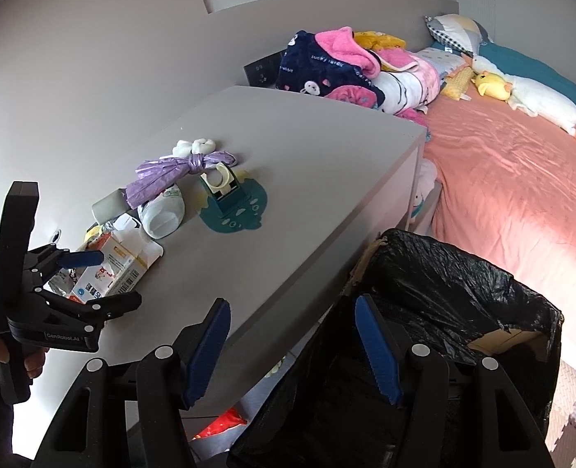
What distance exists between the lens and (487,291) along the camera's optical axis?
26.1 centimetres

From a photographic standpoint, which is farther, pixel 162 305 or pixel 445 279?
pixel 445 279

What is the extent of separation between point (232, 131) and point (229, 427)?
927 mm

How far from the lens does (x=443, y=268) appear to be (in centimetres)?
29.3

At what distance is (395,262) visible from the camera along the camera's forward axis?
0.341 metres

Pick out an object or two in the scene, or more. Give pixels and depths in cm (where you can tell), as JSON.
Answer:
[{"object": "grey dresser", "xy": [292, 166], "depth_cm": 30.8}, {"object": "pink-sheeted bed", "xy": [518, 191]}, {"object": "black-lined bin", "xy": [457, 290], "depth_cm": 29.0}]

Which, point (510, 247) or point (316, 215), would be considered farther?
point (510, 247)

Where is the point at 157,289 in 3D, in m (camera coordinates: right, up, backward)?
(-0.142, -0.059, -0.245)

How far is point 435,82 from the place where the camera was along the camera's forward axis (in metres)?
0.705

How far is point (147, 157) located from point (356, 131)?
0.399 meters

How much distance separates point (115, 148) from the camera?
0.450 metres

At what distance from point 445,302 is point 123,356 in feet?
1.449

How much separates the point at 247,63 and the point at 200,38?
15.9cm

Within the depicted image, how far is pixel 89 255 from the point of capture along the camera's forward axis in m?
0.222

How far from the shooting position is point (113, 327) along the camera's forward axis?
0.227m

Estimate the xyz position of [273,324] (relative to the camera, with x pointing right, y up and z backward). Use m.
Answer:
(-0.015, -0.090, -0.241)

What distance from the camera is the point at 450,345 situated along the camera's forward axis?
1.211ft
